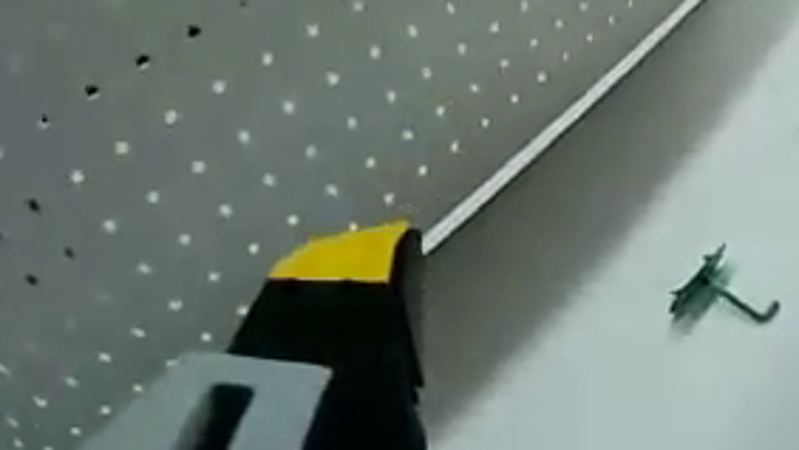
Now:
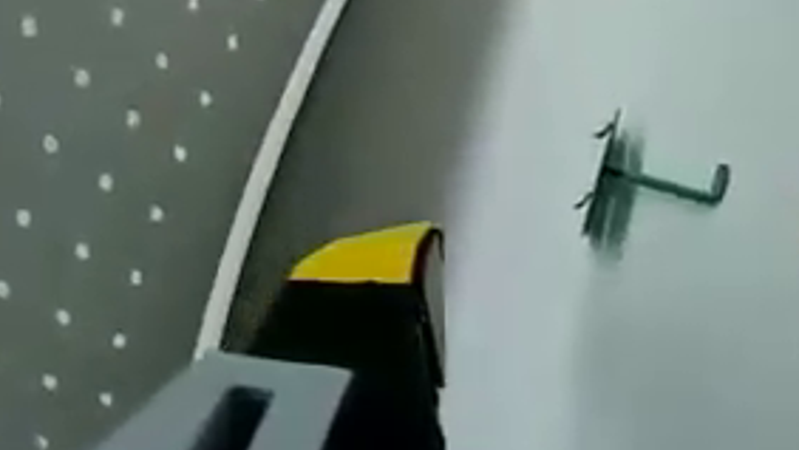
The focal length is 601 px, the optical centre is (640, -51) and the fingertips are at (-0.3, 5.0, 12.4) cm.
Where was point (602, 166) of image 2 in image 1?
[698, 274]
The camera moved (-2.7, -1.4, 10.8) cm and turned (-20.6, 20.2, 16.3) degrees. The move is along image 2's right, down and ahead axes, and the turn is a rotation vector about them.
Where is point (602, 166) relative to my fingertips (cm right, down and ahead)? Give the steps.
In image 1: (698, 274)
Lens distortion: too large to triangulate
Estimated depth ≈ 18.1 cm
Right of the camera ≈ -1.2 cm
Down from the camera ≈ 6.9 cm
From the fingertips = (right, down, depth) - fingertips = (-1.2, 6.9, 18.1) - (-0.3, 5.0, 12.4) = (-0.9, 1.9, 5.7) cm
Is that point where the fingertips would close? no
